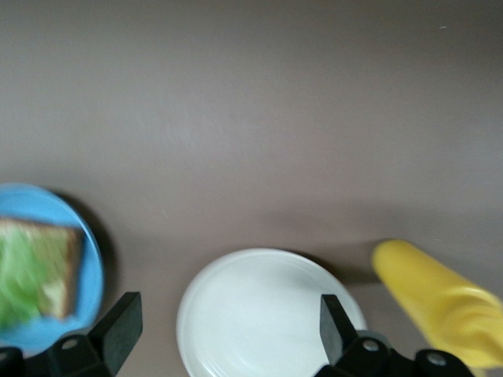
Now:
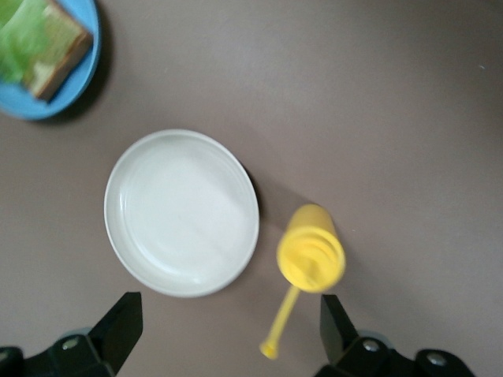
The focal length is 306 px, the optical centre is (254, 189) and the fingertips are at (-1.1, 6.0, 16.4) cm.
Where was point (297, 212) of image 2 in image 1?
[375, 257]
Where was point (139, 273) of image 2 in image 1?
out of view
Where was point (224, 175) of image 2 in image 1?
[285, 272]
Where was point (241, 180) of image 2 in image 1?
[304, 266]
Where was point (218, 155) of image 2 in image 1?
[270, 260]
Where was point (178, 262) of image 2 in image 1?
out of view
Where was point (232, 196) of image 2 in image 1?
[305, 285]
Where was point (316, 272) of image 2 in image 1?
[494, 346]
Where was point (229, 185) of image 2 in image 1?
[295, 278]
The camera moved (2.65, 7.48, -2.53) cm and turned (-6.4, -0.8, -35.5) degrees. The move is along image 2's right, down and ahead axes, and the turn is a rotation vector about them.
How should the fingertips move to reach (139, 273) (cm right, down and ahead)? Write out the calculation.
Match in image 1: out of view, so can't triangulate
Depth ≈ 38.2 cm
Right of the camera = (x − centre x) × depth ÷ focal length = (139 − 254) × 38.2 ÷ 306 = -14.4 cm
Down from the camera = (y − centre y) × depth ÷ focal length = (273 − 189) × 38.2 ÷ 306 = 10.5 cm
From the fingertips = (right, down, depth) − fingertips = (-14.4, 10.5, 38.2) − (-1.1, 6.0, 16.4) = (-13.3, 4.5, 21.8) cm
Between the fingers? no
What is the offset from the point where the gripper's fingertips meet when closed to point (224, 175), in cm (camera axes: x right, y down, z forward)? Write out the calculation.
Match in image 1: (285, 272)
Lens distortion: small
Corrected for the turn = (285, 272) rotated by (6.4, 0.8, 35.5) degrees = (246, 242)
Shift in y = 242 − 175 = 67 px
Pixels from centre = 242 − 189 = 53 px
Depth = (focal length × move down − pixels from centre × move ahead) ÷ shift = (306 × 7.48 − 53 × (-2.53)) ÷ 67 = (2288.88 − (-134.09)) ÷ 67 = 2422.97 ÷ 67 = 36.2 cm
Right of the camera = (x − centre x) × depth ÷ focal length = (224 − 254) × 36.2 ÷ 306 = -3.5 cm
Down from the camera = (y − centre y) × depth ÷ focal length = (175 − 189) × 36.2 ÷ 306 = -1.7 cm
From the fingertips = (right, down, depth) − fingertips = (-3.5, -1.7, 36.2) − (-1.1, 6.0, 16.4) = (-2.4, -7.7, 19.8) cm
Between the fingers? no
